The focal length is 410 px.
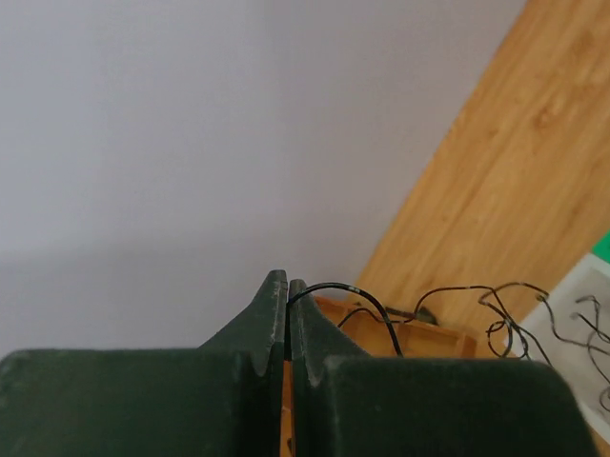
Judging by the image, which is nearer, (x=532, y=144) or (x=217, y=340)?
(x=217, y=340)

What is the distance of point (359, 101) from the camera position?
2.028 feet

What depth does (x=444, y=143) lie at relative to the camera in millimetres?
703

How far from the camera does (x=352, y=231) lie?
0.69 m

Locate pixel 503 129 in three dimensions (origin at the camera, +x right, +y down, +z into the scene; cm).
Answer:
(29.8, -14.8, 62.6)

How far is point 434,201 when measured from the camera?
2.202 feet

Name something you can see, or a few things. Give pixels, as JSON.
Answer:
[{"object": "thin black cable", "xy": [380, 307]}]

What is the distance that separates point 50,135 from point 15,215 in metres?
0.10

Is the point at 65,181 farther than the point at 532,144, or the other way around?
the point at 532,144

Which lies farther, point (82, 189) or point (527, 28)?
point (527, 28)

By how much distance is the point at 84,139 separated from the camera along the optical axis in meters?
0.47

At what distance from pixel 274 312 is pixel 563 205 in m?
0.53

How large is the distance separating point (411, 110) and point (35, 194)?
0.54 meters

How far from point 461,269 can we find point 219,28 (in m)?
0.45

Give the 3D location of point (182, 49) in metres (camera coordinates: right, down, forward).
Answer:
(-0.147, -0.215, 0.488)

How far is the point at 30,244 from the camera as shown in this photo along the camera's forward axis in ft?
1.57

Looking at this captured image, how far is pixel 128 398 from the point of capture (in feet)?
0.10

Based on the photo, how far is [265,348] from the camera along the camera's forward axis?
0.263 feet
